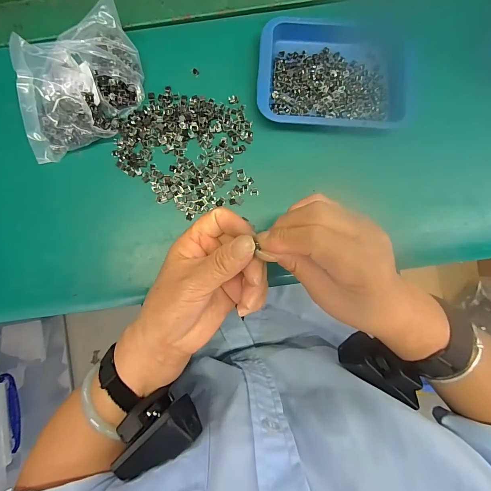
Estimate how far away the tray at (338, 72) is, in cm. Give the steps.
Edges: (258, 73), (410, 73)
Actual span ~ 16.2 cm
Apparent span = 410 - 258 = 152 px
Focal length ~ 300 px
Distance from the camera = focal length * actual span / apparent span = 300 * 16.2 / 152 = 32.0 cm
